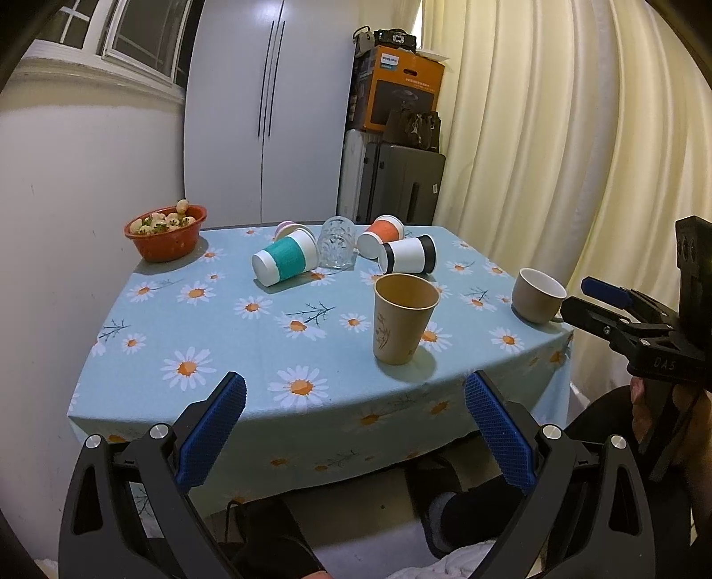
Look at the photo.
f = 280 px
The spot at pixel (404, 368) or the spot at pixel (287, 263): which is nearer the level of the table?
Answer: spot at pixel (404, 368)
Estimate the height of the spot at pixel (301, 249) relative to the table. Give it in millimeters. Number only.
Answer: 55
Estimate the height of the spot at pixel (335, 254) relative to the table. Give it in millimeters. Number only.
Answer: 25
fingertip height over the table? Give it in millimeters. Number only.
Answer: 128
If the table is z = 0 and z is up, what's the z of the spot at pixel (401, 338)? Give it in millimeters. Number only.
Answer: 45
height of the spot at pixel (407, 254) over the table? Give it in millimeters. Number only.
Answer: 46
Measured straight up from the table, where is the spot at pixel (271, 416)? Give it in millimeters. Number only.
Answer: 0
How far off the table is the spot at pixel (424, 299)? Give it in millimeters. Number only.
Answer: 71
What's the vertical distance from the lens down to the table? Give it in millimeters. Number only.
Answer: 229
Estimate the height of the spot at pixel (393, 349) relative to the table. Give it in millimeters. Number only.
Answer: 26
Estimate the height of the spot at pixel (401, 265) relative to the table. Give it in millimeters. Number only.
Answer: 26
